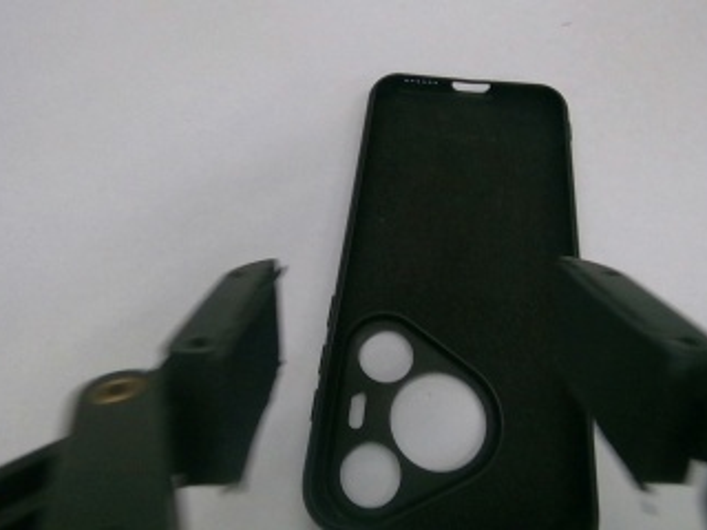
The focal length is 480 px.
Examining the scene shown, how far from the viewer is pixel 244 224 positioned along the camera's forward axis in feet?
0.583

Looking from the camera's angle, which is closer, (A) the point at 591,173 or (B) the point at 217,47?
(A) the point at 591,173

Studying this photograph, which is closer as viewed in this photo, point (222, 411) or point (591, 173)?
point (222, 411)

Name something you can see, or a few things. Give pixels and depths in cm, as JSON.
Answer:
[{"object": "case", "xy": [460, 274], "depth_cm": 16.4}]

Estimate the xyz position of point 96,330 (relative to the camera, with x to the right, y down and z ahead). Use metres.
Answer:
(-0.086, 0.022, 0.163)

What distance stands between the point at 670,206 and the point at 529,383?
0.089 meters

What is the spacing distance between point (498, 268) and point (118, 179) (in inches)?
5.84

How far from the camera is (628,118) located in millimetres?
190

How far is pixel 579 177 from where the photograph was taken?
0.586 feet

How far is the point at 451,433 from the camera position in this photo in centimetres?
14.3

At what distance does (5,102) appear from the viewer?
0.210 m

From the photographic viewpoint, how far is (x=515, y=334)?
0.154 m

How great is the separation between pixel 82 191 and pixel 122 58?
71 millimetres

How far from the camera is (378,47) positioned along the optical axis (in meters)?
0.213

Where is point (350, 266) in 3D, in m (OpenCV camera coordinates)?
(-0.001, 0.000, 0.167)

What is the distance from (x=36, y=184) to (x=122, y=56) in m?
0.072

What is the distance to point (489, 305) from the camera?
0.159 m

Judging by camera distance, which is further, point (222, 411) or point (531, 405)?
point (531, 405)
